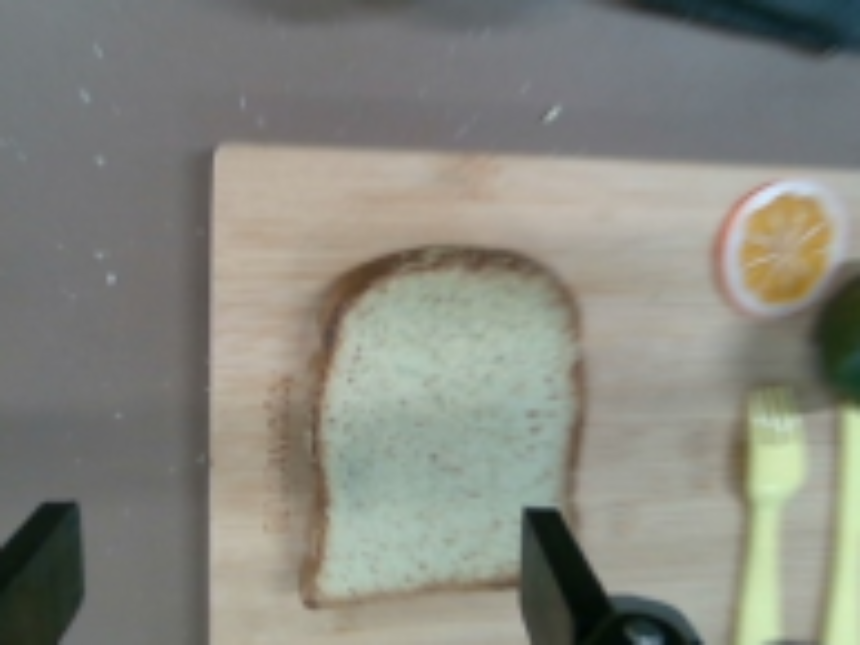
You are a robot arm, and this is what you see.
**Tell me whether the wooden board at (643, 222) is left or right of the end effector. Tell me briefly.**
Right.

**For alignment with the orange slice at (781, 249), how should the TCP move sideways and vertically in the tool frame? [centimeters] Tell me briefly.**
You'd go 18.7 cm right and 4.5 cm up.

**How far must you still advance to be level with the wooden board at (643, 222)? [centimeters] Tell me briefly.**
About 14.1 cm.

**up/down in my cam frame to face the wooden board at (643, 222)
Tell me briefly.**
Move the hand up.

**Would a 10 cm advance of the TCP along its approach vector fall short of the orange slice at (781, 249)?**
yes

